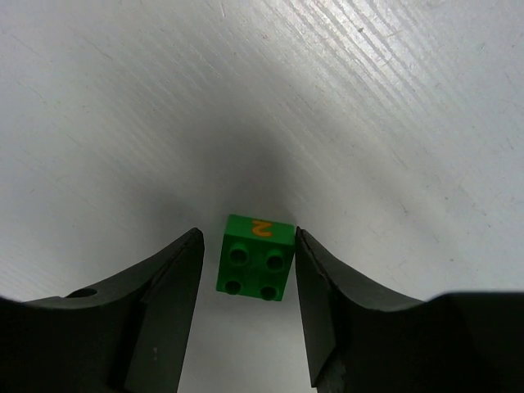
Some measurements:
**Determine the physical width of the green lego.**
roughly 3.0 cm

**Camera-to-green lego range?**
roughly 13.7 cm

